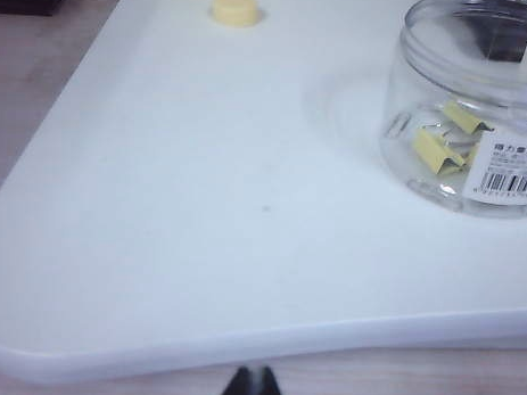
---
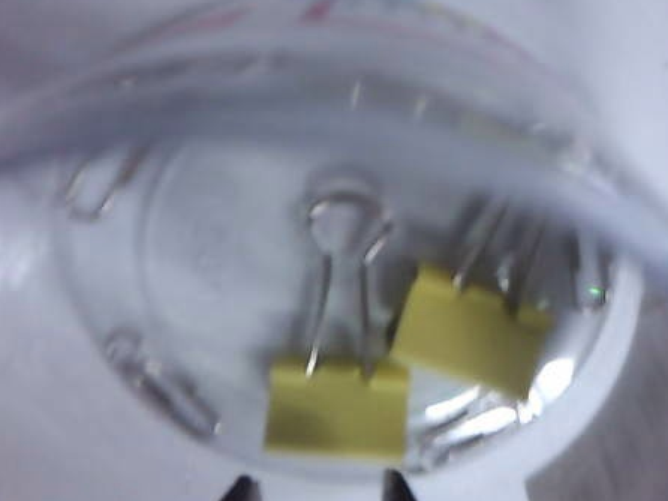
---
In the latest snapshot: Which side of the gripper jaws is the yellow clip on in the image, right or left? right
